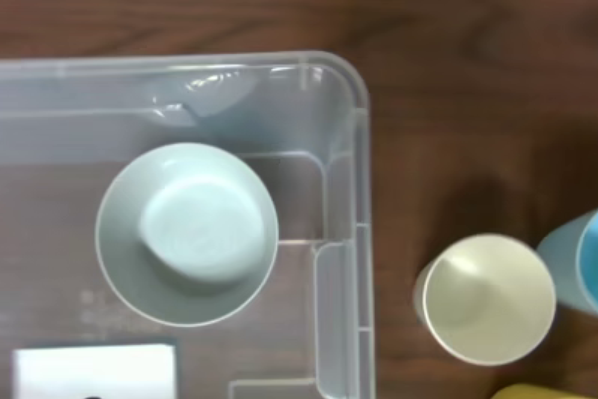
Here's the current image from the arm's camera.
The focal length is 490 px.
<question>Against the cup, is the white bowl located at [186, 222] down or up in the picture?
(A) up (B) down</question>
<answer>A</answer>
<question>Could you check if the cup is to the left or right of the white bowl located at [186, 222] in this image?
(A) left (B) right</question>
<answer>B</answer>
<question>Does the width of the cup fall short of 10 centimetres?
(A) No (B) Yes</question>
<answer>B</answer>
